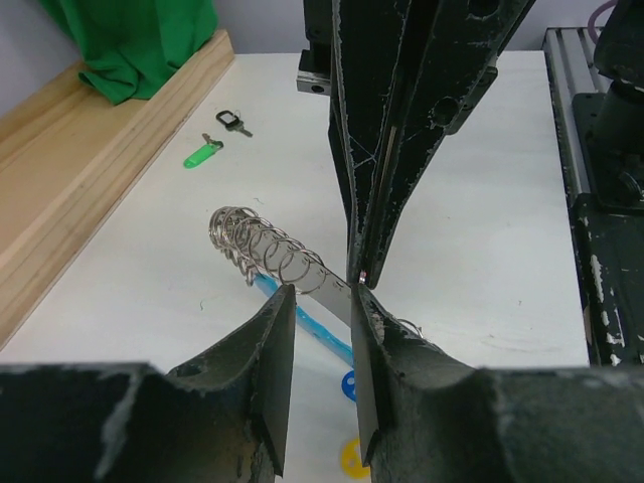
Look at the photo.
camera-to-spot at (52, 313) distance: 14.2 inches
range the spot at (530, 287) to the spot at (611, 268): 2.6 inches
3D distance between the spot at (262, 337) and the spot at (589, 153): 16.8 inches
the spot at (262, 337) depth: 3.6 inches
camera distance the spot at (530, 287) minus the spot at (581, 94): -6.0 inches
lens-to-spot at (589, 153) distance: 15.5 inches
